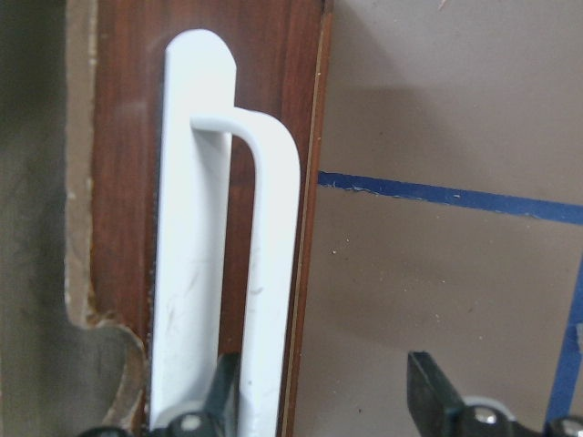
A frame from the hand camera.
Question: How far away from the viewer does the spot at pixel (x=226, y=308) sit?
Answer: 16.9 centimeters

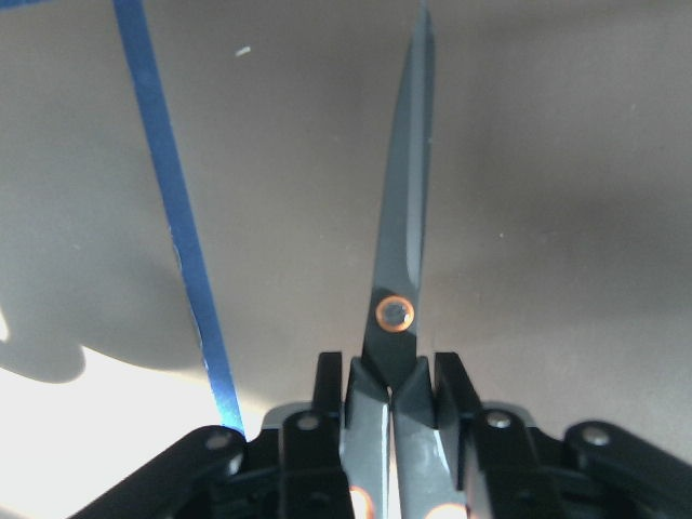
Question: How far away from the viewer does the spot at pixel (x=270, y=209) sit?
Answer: 18.0 centimeters

